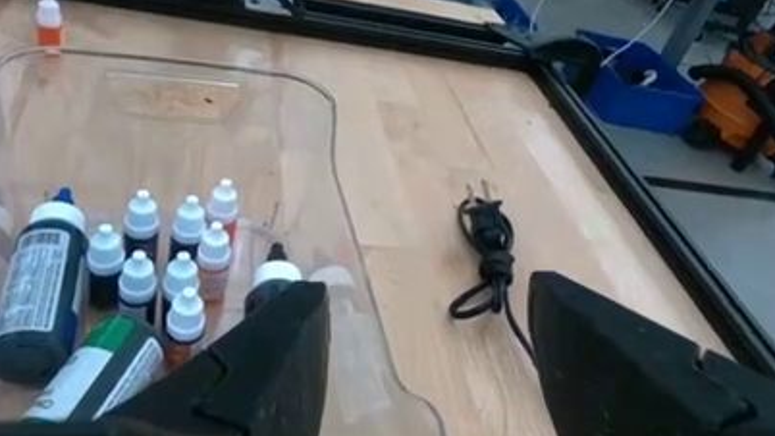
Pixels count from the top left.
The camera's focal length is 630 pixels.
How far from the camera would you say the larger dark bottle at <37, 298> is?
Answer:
27.9 cm
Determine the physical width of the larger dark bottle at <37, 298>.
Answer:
3.6 cm
